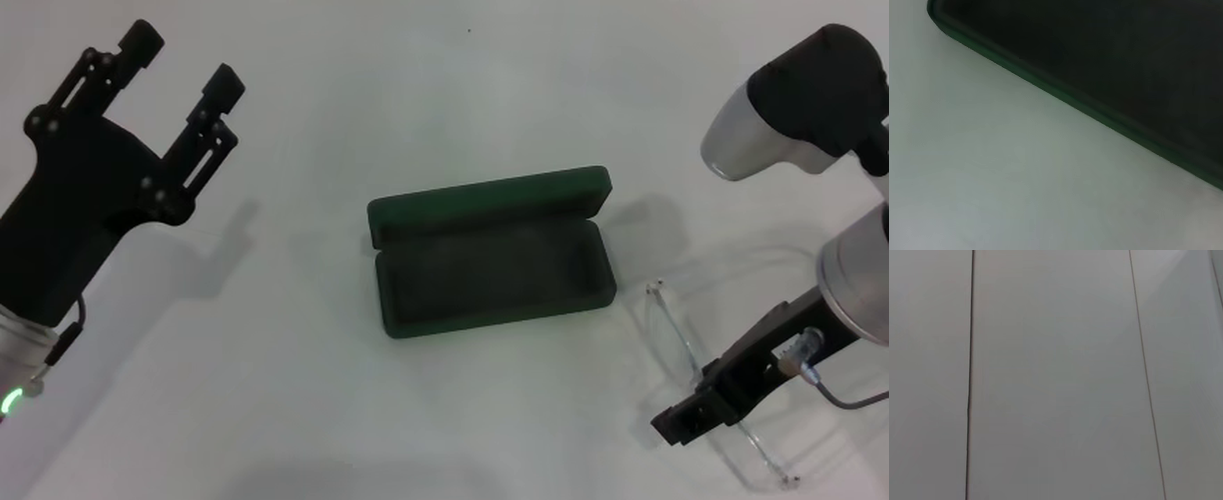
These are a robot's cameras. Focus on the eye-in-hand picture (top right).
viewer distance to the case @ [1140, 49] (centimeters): 24.9
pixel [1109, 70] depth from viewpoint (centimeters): 24.8
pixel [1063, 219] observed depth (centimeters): 24.2
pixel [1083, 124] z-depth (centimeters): 25.4
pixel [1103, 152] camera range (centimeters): 24.8
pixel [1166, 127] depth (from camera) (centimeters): 23.6
